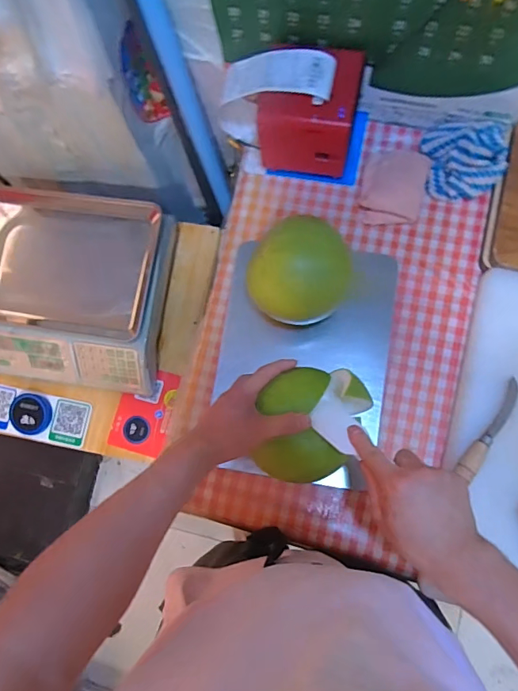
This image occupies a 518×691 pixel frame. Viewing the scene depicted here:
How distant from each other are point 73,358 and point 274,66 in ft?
1.78

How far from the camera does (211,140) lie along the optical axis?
841 mm

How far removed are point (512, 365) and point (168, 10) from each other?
2.116ft

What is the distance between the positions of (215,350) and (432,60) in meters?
0.47

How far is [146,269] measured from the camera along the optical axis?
778mm

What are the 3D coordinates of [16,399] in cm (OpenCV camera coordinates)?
(-45.9, 10.6, 85.0)

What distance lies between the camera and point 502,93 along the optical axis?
2.173 feet

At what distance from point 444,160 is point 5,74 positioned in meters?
0.56

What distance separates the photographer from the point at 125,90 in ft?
2.38

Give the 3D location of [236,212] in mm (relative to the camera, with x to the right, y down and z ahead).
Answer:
(-36, -201, 736)

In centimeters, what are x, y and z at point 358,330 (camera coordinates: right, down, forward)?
(14.2, -1.8, 66.3)

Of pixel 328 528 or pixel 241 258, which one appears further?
pixel 241 258

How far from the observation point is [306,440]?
1.610 ft

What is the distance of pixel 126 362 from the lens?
0.79 m

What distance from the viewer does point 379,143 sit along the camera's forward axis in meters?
0.73

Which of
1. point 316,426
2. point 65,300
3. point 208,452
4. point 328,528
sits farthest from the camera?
point 65,300

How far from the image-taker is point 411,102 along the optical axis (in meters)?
0.71

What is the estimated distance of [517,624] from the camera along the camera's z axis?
34.0cm

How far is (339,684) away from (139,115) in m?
0.81

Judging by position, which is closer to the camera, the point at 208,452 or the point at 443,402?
the point at 208,452

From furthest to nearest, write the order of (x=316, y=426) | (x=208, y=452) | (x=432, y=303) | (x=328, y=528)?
(x=432, y=303) → (x=328, y=528) → (x=316, y=426) → (x=208, y=452)

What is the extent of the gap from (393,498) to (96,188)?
83.8 cm

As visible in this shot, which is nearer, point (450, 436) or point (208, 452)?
point (208, 452)
